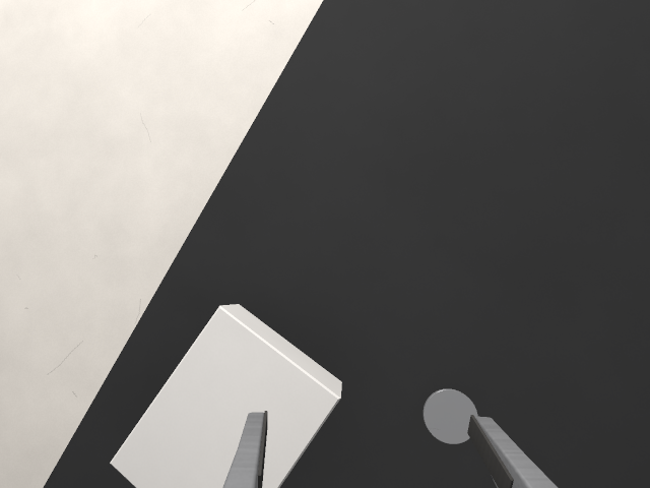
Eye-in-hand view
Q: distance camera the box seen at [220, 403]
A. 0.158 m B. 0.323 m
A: A
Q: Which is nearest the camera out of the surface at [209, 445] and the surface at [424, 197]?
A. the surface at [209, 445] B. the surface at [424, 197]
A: A
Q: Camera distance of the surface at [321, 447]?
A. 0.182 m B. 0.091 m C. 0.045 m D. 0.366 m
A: A
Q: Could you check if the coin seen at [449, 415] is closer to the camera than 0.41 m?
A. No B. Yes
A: B
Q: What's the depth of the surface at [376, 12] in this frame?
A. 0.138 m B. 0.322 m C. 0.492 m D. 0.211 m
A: D
